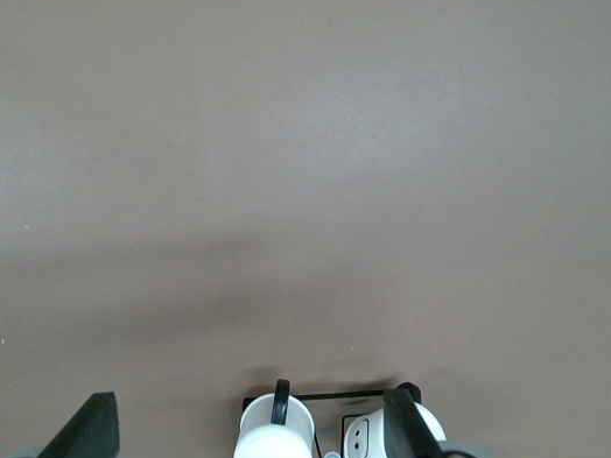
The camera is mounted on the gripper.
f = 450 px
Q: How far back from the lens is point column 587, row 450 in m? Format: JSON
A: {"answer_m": 0.660}
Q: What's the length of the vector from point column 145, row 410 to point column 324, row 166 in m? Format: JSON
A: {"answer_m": 0.437}
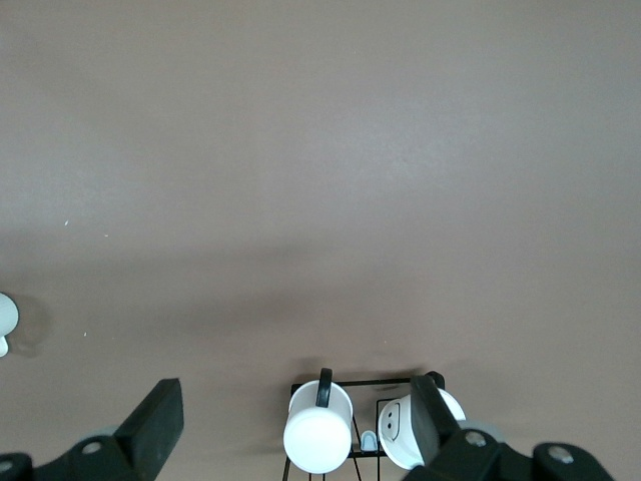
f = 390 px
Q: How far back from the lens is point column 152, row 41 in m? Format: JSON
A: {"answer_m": 0.568}
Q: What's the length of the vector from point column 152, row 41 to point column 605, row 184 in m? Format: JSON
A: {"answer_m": 0.709}
